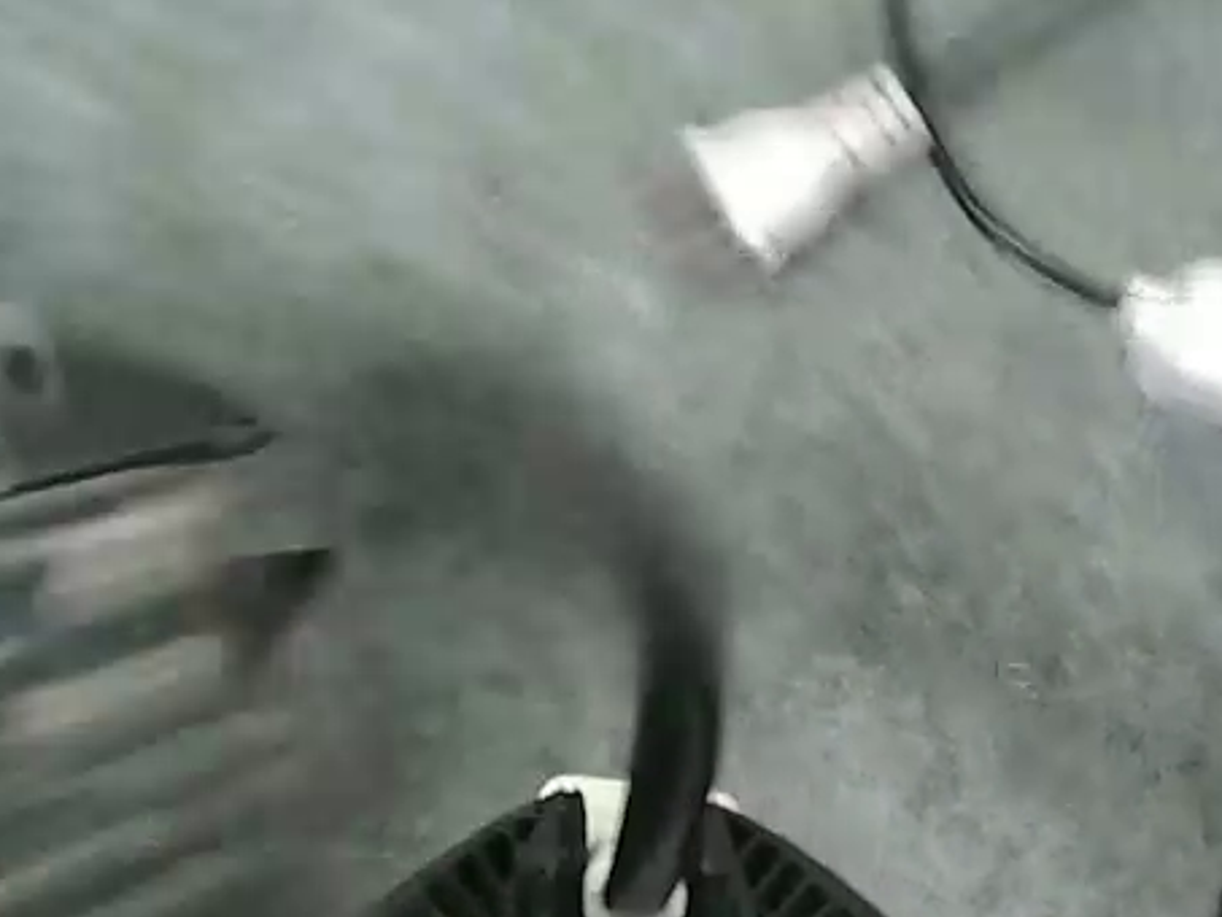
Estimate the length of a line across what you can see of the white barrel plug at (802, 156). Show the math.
True size: about 4.2 cm
Edges: (712, 211), (906, 94)
Size in pixels = sqrt((906 - 712)^2 + (211 - 94)^2) = 227 px
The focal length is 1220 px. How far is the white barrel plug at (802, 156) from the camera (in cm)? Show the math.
Depth = focal length * true size / size in pixels = 1220 * 4.2 / 227 = 22.6 cm
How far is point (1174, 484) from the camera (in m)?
0.23
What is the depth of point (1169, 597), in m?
0.23
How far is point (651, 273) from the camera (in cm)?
23.5
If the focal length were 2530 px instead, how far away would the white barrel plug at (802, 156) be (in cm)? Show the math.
Depth = focal length * true size / size in pixels = 2530 * 4.2 / 227 = 46.8 cm
